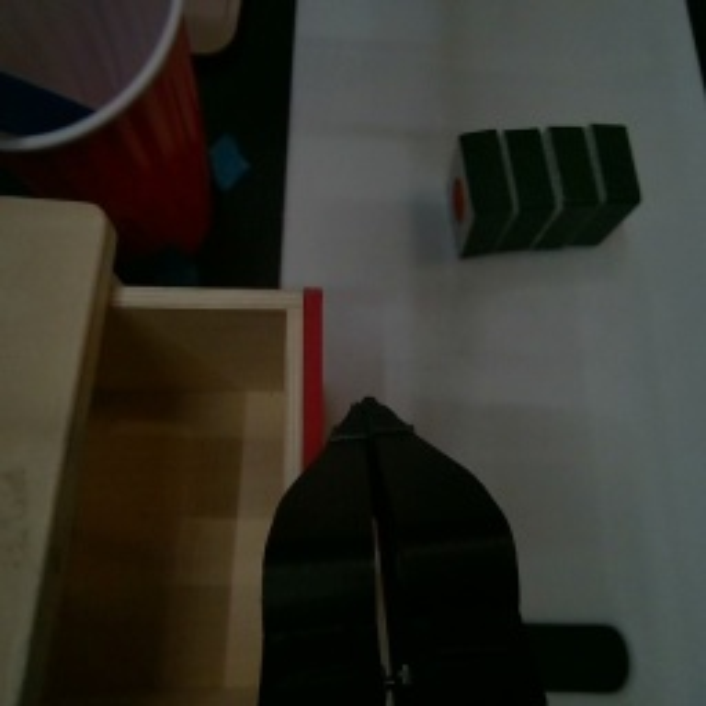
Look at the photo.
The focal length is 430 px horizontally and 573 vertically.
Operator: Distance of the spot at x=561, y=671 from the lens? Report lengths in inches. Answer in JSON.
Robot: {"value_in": 7.8}
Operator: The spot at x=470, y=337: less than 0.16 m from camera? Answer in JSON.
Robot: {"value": false}
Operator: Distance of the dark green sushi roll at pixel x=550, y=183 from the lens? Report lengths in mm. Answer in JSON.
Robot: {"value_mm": 210}
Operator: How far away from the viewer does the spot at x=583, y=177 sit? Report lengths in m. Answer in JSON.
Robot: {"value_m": 0.211}
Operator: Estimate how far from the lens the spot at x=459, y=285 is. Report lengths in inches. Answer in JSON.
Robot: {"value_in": 9.5}
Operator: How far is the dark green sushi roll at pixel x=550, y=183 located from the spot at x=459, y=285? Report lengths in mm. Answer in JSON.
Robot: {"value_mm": 60}
